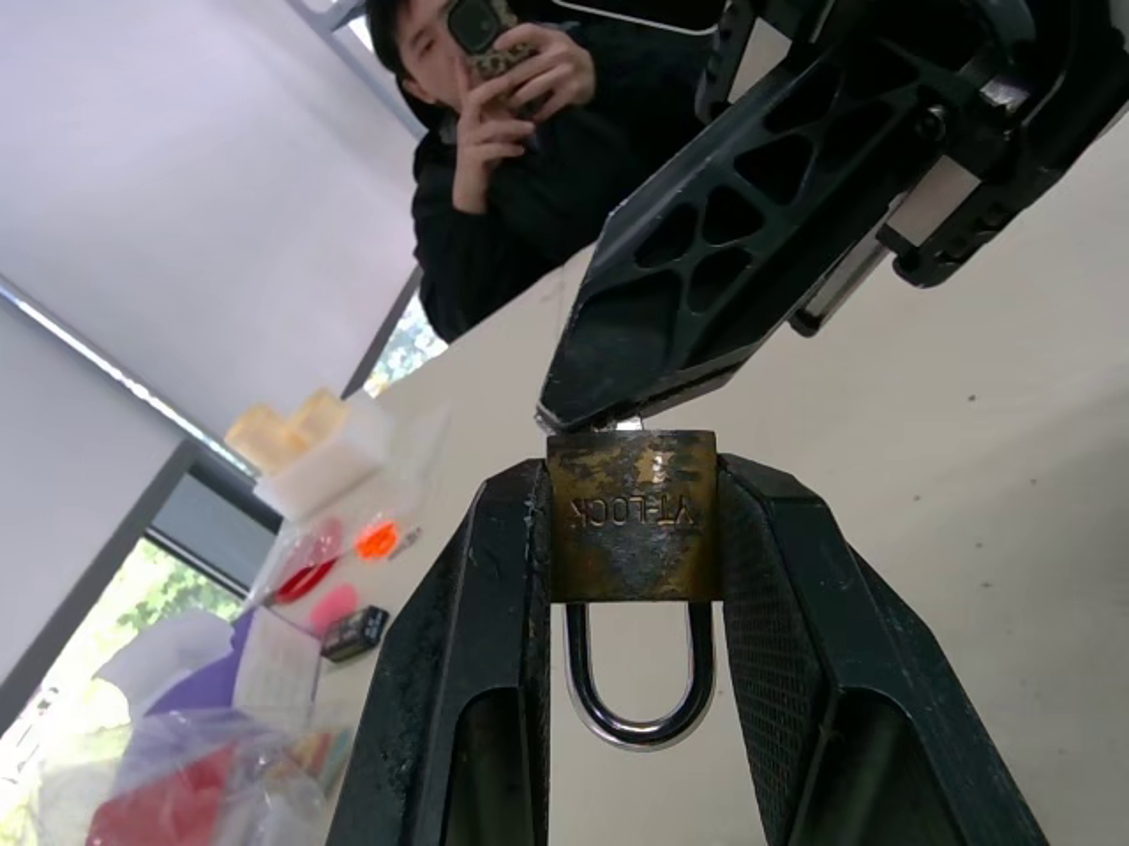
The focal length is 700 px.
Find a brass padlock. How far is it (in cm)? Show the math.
Location: (632, 492)
Edges: (632, 432), (637, 600)
Span in the image = sqrt((637 - 632)**2 + (600 - 432)**2) = 168 px
True span ~ 2.3 cm
Depth = focal length * true span / span in the image = 700 * 2.3 / 168 = 9.6 cm
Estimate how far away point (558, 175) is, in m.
0.931
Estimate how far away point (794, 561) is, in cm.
6.9
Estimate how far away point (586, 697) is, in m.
0.103
